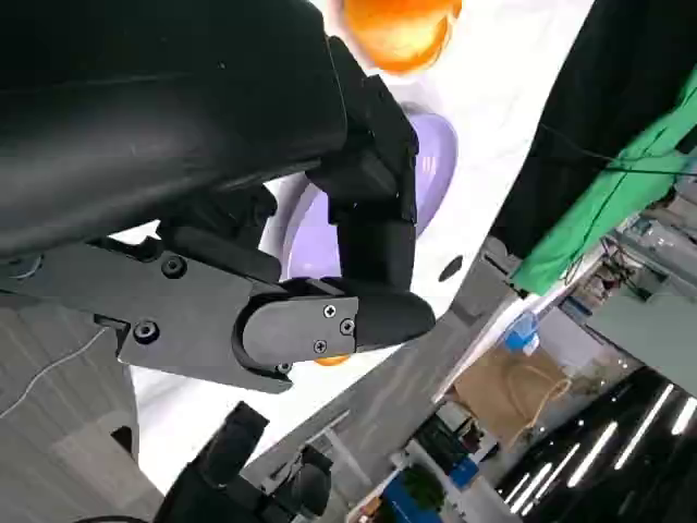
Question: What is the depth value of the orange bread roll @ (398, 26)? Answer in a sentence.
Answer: The distance between the lens and the orange bread roll @ (398, 26) is 0.233 m.

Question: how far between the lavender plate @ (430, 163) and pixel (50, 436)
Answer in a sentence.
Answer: The distance from the lavender plate @ (430, 163) to pixel (50, 436) is 1.517 m.

